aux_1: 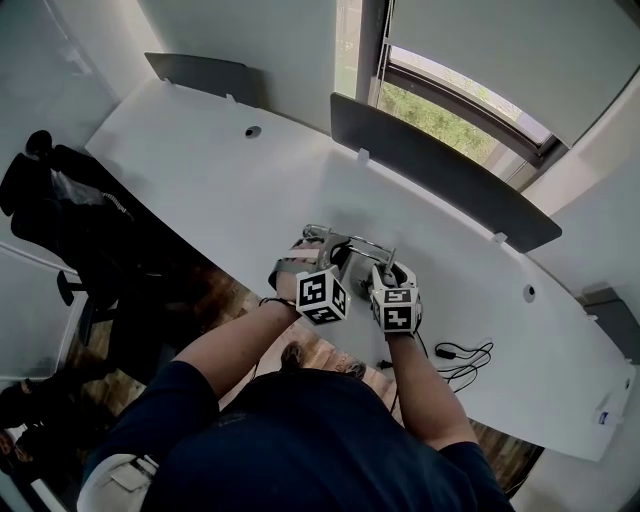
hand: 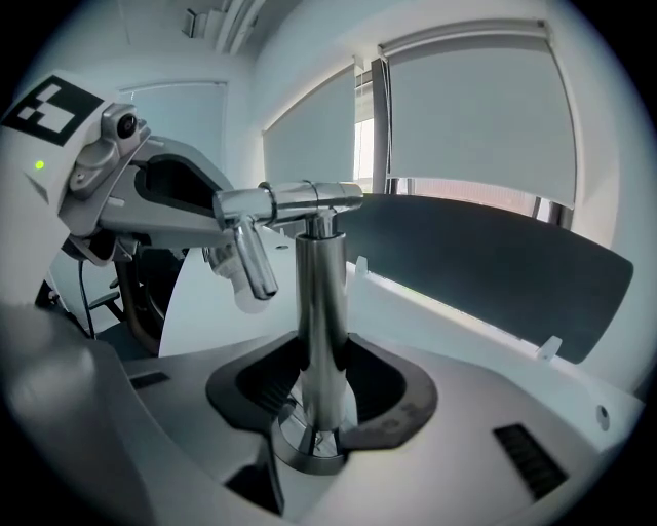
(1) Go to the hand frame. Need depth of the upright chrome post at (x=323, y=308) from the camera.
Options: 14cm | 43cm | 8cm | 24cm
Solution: 8cm
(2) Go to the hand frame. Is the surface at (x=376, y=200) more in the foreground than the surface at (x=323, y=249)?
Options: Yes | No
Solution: No
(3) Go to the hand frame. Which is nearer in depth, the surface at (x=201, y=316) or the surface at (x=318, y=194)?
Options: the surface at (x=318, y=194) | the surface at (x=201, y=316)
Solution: the surface at (x=318, y=194)
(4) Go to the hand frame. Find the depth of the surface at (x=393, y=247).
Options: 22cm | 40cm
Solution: 40cm
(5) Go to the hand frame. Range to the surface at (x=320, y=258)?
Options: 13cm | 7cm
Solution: 7cm
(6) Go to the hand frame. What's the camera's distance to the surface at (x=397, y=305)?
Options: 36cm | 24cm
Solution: 36cm
